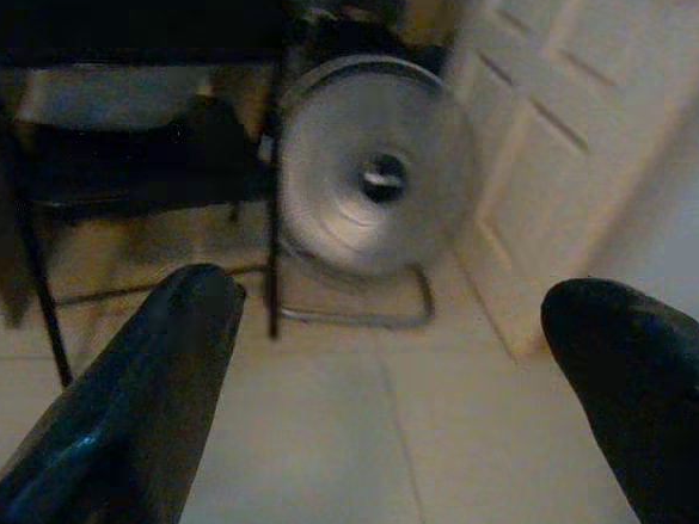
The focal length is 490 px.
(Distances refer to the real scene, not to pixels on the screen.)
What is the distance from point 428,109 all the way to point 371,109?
0.365 ft

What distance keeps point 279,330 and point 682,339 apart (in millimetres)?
980

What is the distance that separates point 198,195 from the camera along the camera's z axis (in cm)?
78.5

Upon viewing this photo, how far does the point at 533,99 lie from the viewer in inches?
39.01

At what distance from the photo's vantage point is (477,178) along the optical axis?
951mm

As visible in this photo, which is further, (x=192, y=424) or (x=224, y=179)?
(x=224, y=179)

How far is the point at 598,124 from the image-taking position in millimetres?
838

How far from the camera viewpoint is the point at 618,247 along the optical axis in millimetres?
880

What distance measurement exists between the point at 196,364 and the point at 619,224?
35.94 inches

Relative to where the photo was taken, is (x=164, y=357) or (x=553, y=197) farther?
(x=553, y=197)

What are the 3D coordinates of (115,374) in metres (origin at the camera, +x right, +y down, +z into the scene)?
(-0.030, 0.015, 0.063)

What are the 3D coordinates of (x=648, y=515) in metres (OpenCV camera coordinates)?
(0.046, 0.039, 0.074)

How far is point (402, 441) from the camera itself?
0.883 meters

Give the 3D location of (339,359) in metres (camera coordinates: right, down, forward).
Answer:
(-0.020, 0.200, 0.987)

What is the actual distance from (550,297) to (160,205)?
2.517 ft

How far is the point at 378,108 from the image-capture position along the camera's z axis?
2.866ft

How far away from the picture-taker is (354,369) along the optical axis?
0.975 m

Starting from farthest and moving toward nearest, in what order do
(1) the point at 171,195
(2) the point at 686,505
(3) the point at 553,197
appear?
1. (3) the point at 553,197
2. (1) the point at 171,195
3. (2) the point at 686,505

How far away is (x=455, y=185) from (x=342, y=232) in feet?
0.790

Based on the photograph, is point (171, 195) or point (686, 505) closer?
point (686, 505)

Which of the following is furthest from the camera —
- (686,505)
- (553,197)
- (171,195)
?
(553,197)

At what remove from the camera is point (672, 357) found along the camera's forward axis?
0.222 feet

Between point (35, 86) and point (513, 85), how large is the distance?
2.947ft
